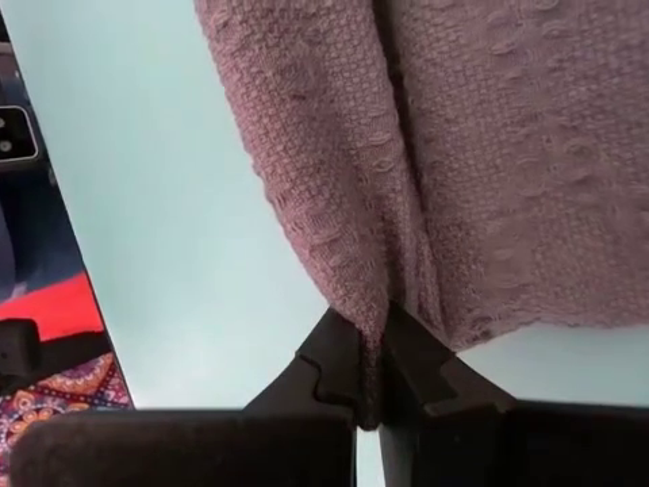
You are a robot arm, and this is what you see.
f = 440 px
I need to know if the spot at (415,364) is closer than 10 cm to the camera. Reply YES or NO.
YES

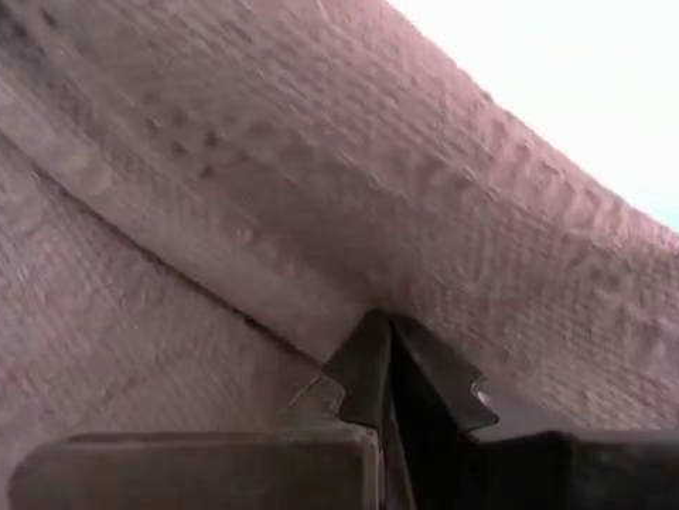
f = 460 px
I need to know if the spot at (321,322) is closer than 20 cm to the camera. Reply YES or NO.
YES

